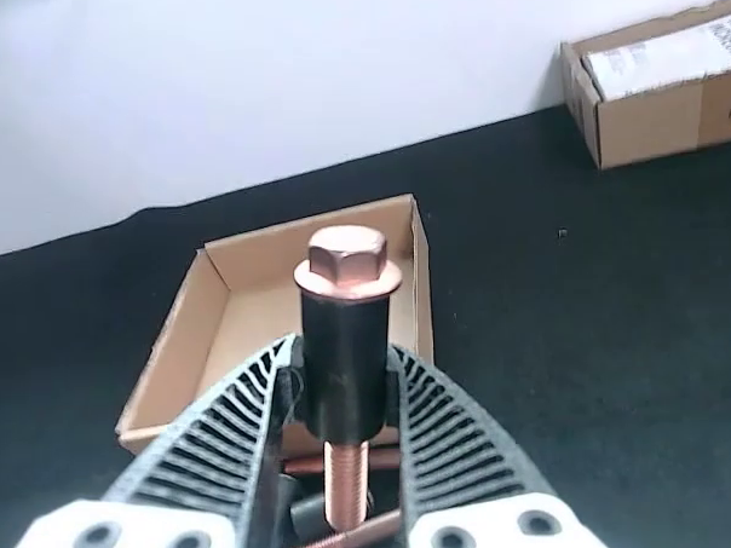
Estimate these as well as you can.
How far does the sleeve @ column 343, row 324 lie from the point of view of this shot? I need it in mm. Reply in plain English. Around 111 mm.
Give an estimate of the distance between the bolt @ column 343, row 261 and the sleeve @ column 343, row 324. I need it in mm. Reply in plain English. Roughly 13 mm.
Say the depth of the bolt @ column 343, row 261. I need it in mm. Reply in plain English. Roughly 107 mm.
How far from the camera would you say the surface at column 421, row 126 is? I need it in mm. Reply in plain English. It's about 495 mm away.
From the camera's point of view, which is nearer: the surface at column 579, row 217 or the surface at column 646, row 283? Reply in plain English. The surface at column 646, row 283, I think.
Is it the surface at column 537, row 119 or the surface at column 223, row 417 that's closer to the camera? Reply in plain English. the surface at column 223, row 417
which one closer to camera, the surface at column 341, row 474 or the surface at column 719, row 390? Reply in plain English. The surface at column 341, row 474, it seems.
